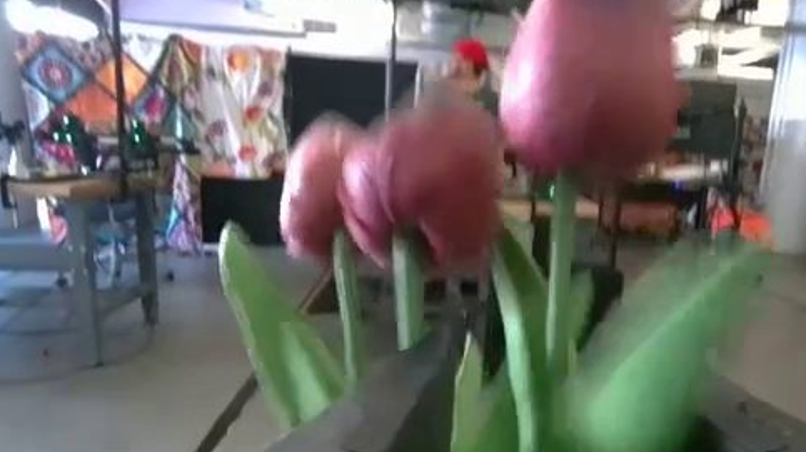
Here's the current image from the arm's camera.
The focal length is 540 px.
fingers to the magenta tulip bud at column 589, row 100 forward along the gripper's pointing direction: 11 mm
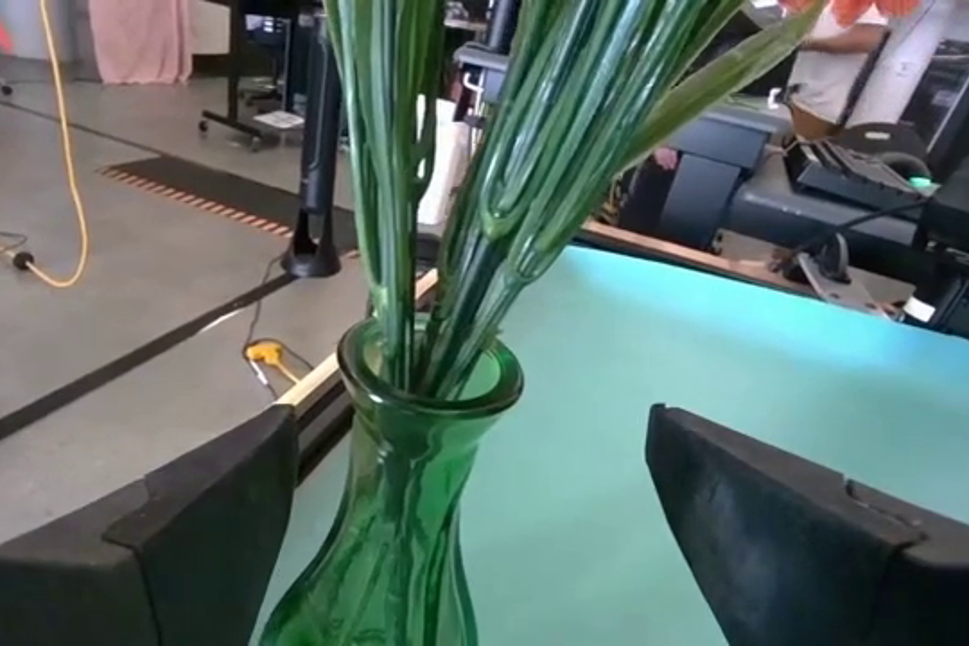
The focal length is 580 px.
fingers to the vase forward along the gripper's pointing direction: 5 mm
